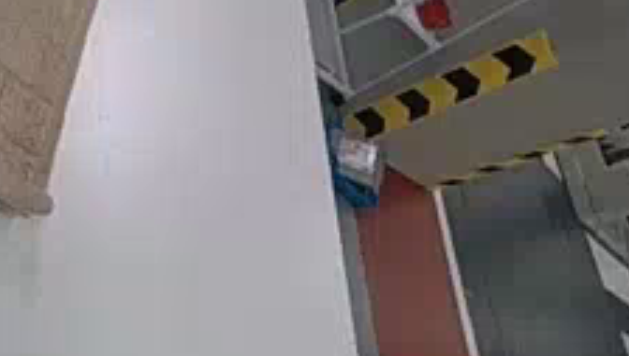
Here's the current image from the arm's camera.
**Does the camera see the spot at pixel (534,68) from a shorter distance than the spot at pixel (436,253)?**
Yes.

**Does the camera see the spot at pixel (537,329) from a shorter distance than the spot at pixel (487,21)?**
No.

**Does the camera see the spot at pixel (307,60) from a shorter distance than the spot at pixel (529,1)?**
Yes.

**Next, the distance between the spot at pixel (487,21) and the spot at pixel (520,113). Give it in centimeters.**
43

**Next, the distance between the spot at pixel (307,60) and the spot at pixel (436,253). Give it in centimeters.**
251

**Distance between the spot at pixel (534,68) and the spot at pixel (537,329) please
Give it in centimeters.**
220

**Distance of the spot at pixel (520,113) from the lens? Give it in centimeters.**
248

